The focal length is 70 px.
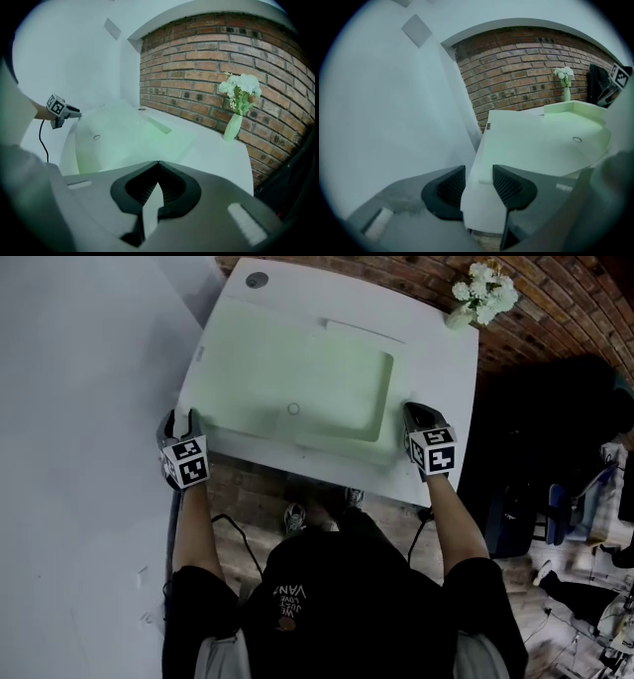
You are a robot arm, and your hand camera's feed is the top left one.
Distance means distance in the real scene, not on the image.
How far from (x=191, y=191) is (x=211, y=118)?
40.0 centimetres

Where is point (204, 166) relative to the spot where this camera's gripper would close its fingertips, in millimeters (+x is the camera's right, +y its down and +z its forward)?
(134, 58, 62)

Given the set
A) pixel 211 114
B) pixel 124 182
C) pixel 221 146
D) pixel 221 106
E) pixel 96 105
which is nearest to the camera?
pixel 124 182

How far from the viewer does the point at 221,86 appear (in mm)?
194

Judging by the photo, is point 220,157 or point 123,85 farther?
point 123,85

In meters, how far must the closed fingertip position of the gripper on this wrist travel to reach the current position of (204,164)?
0.16

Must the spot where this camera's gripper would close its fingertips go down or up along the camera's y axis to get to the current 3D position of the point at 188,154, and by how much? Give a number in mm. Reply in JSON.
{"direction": "down", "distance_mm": 35}

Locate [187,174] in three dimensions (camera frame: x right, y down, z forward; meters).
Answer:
(0.030, 0.051, 0.065)

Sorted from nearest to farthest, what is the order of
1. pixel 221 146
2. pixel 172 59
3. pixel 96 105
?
pixel 221 146 < pixel 172 59 < pixel 96 105

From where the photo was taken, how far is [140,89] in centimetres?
68.4

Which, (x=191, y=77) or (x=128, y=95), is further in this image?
(x=128, y=95)

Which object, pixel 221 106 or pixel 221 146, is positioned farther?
pixel 221 106

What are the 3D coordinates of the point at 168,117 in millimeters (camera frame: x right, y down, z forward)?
(65, -53, 469)

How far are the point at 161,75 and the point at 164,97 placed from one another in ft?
0.53

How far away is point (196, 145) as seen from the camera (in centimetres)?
24.4

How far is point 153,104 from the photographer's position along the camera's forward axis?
615 millimetres

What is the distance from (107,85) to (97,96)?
0.480ft

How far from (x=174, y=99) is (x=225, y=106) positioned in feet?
0.96

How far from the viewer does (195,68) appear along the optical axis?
31.2 centimetres

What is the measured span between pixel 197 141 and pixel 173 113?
0.942 ft

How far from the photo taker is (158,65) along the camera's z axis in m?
0.46

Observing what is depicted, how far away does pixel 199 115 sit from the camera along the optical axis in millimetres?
383

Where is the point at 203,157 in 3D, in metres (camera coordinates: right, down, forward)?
(0.135, 0.098, 0.195)

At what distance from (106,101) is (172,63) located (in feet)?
2.21

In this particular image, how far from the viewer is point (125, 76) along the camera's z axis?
56.3cm

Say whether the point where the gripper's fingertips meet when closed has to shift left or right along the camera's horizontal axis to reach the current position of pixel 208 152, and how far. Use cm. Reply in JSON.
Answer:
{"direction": "right", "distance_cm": 17.3}

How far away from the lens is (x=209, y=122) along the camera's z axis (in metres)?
0.35
